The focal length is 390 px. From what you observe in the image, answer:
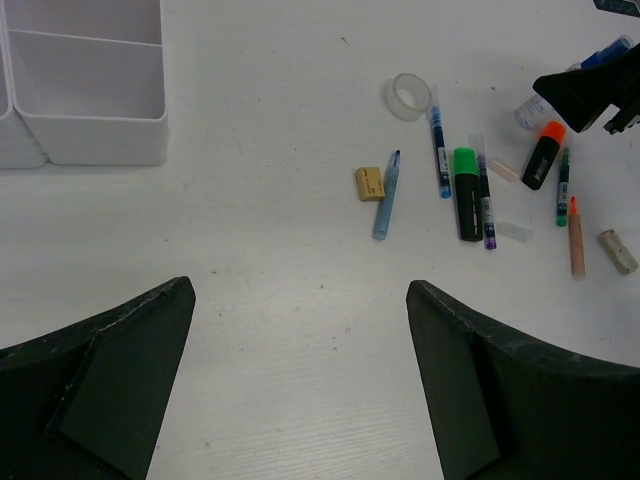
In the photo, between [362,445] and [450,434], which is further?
[362,445]

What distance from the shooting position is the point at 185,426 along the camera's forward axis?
28.9 cm

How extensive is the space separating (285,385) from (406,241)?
18.1cm

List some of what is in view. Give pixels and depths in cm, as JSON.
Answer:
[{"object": "eraser", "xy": [617, 251], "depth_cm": 46.4}, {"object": "orange pen", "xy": [577, 237], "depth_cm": 45.4}, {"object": "dark pen", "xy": [485, 205], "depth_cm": 43.0}, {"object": "green highlighter", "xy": [467, 193], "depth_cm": 41.8}, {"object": "light-blue pen", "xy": [387, 195], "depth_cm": 39.2}, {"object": "brass clip", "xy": [370, 182], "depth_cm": 38.7}]

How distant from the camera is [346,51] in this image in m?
0.45

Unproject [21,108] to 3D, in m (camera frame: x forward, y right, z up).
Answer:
(0.256, -0.192, 0.089)

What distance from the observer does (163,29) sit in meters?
0.28

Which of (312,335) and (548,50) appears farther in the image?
(548,50)

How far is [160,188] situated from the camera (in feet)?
1.11

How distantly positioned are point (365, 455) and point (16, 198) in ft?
1.13

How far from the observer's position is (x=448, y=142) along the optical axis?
0.45 meters

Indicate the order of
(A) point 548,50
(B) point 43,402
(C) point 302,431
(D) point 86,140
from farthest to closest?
(A) point 548,50
(C) point 302,431
(D) point 86,140
(B) point 43,402

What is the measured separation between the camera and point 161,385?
0.12 m

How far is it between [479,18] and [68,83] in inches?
20.37

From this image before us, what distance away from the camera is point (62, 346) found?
83mm

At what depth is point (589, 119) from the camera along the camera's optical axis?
398 millimetres

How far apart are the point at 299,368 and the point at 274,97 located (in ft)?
0.87

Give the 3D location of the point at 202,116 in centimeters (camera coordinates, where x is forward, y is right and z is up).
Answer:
(36.9, -10.4, 12.0)
